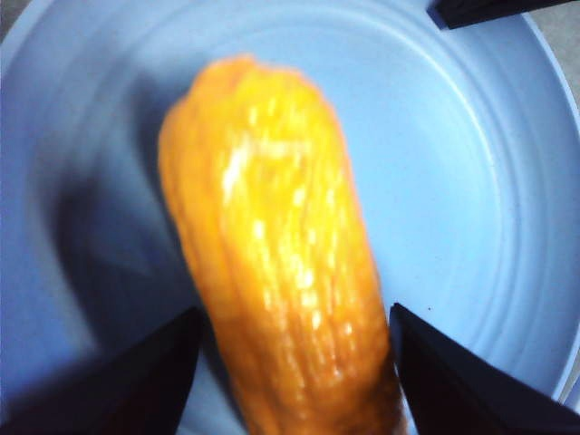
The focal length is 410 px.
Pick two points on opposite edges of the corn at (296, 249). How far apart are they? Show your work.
True size ≈ 4.3 cm
Endpoints: (192, 276), (365, 232)
Size in the image = sqrt((365 - 192)^2 + (276 - 232)^2) = 179 px
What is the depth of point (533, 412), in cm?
7.0
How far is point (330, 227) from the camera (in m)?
0.093
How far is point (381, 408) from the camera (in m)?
0.102
